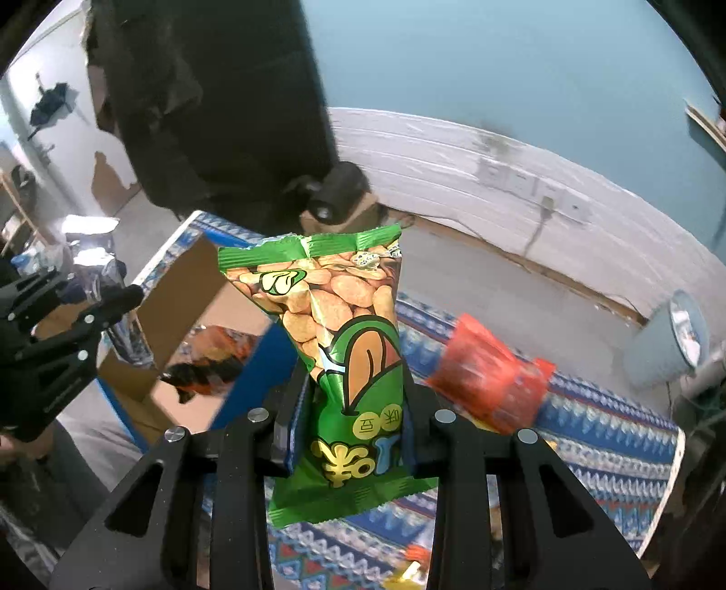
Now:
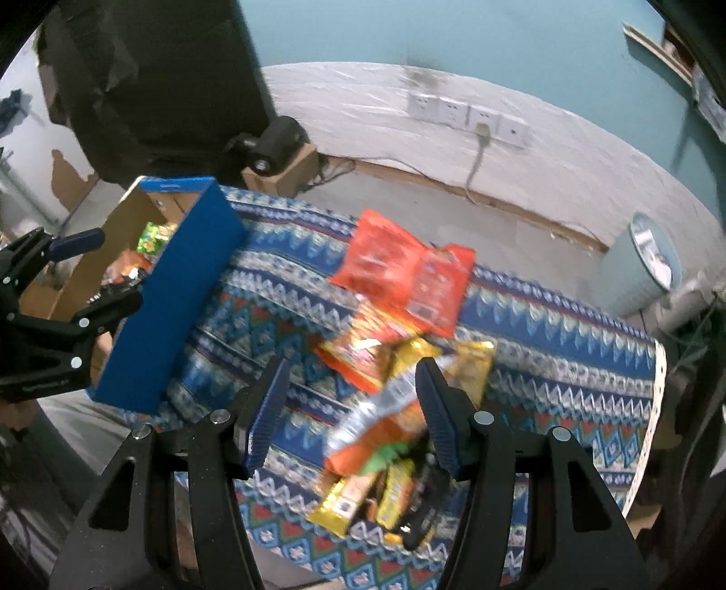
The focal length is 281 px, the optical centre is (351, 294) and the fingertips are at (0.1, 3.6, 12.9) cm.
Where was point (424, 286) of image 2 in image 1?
[512, 397]
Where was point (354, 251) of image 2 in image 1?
[451, 356]
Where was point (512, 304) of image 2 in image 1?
[575, 408]
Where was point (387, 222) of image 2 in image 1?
[481, 327]
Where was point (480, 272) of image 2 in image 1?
[555, 380]
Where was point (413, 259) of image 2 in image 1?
[506, 372]
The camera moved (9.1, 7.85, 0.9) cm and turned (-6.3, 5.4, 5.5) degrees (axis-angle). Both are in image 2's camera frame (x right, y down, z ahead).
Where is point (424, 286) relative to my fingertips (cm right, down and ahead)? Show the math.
In image 1: (512, 397)
Lens distortion: too large to triangulate
Depth by eye ~ 28.5 cm
Right of the camera ~ 7.6 cm
Down from the camera ~ -0.8 cm
From the fingertips = (right, down, depth) - fingertips = (7.6, -0.8, 28.5) - (0.1, 3.6, 12.9) = (7.5, -4.4, 15.6) cm
Is that point where the fingertips would close? no
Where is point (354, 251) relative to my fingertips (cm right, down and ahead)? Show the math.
In image 1: (451, 356)
Lens distortion: too large to triangulate
Depth by eye ~ 32.3 cm
Right of the camera = (x - centre x) * depth / focal length = (354 - 351) * 32.3 / 281 = 0.3 cm
Down from the camera = (y - centre y) * depth / focal length = (251 - 294) * 32.3 / 281 = -4.9 cm
From the fingertips = (right, down, depth) - fingertips = (0.3, -4.9, 32.3) - (0.1, 3.6, 12.9) = (0.2, -8.5, 19.4) cm
Is that point where the fingertips would close? no
